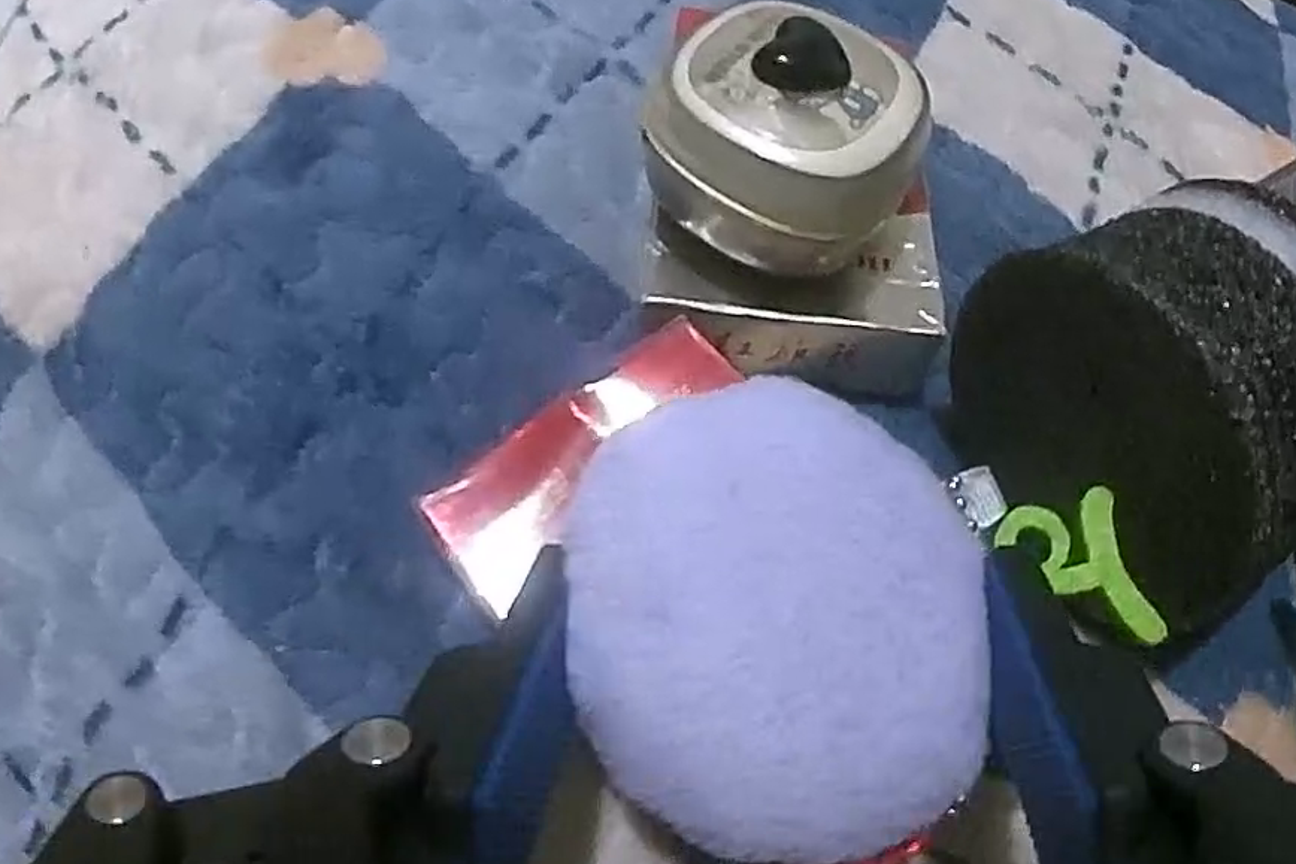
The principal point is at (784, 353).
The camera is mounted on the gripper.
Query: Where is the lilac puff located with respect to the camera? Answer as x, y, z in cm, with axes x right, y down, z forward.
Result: (-0.1, 3.0, 9.3)
